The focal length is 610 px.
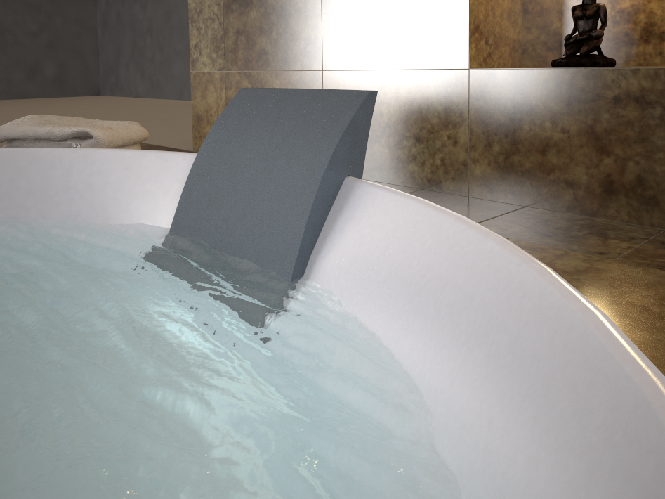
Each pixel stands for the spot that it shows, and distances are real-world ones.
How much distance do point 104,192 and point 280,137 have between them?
1.39 feet

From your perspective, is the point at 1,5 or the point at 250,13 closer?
the point at 250,13

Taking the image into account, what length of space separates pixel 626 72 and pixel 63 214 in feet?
4.04

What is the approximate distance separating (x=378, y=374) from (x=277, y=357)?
109 millimetres

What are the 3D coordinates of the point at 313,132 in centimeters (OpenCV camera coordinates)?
(-3, -17, 90)

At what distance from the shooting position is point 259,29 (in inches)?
86.5

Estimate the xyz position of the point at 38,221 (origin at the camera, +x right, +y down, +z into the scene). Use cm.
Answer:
(-55, -5, 116)

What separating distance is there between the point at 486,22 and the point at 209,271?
1.16 meters

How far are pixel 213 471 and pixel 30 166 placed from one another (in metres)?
0.97

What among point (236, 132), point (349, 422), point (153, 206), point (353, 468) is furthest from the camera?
point (153, 206)

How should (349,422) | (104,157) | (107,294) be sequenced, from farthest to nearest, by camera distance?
(104,157) > (107,294) > (349,422)

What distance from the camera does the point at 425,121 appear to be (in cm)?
175

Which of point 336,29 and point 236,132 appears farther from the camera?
point 336,29

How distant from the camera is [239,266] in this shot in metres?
0.92

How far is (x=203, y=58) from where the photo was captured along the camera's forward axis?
98.5 inches

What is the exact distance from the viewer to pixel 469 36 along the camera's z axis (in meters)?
1.57

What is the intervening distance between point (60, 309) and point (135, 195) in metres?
0.41

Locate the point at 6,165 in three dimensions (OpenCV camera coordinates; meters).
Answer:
(-0.66, -0.17, 1.22)

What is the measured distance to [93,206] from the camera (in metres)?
1.16

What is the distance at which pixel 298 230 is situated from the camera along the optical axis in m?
0.84

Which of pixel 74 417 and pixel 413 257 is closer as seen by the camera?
pixel 74 417

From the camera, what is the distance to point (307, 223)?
832 millimetres

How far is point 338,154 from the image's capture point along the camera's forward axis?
0.85 m
